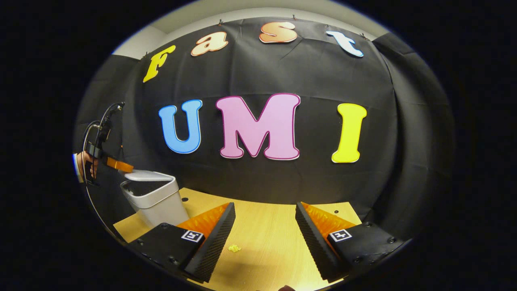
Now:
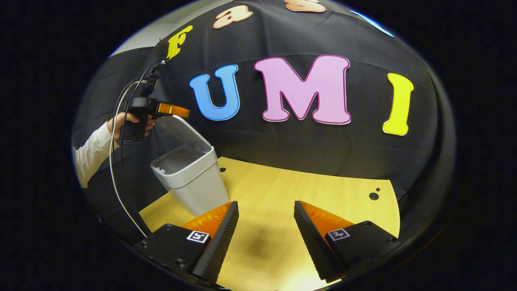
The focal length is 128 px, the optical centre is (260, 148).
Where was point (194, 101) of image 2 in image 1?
[161, 131]
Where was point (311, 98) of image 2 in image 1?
[263, 137]
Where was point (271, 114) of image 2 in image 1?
[227, 152]
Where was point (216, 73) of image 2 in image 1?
[183, 107]
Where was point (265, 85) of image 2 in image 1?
[224, 123]
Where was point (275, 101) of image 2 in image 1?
[231, 140]
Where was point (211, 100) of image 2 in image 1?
[176, 132]
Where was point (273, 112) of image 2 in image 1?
[229, 149]
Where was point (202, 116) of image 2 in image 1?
[167, 147]
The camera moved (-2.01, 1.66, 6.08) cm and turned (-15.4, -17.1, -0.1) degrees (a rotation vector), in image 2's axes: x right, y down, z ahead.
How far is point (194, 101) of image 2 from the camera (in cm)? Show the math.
Same point in image 1: (161, 131)
Lens distortion: too large to triangulate
Estimated depth ≈ 62.6 cm
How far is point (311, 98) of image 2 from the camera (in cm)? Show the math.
Same point in image 1: (263, 137)
Lens distortion: too large to triangulate
Estimated depth ≈ 41.0 cm
